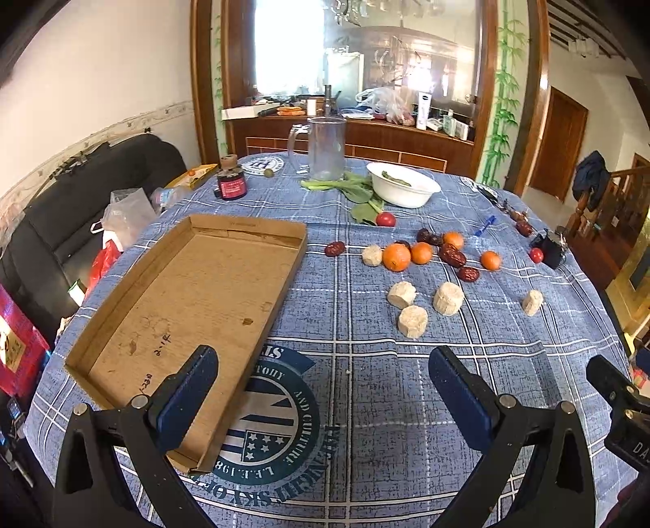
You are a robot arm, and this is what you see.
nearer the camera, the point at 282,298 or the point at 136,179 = point at 282,298
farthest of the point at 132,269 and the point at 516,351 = point at 132,269
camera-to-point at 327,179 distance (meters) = 0.509
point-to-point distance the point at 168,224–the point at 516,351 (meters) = 0.566
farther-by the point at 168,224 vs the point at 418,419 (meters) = 0.208
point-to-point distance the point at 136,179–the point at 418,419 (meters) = 1.340
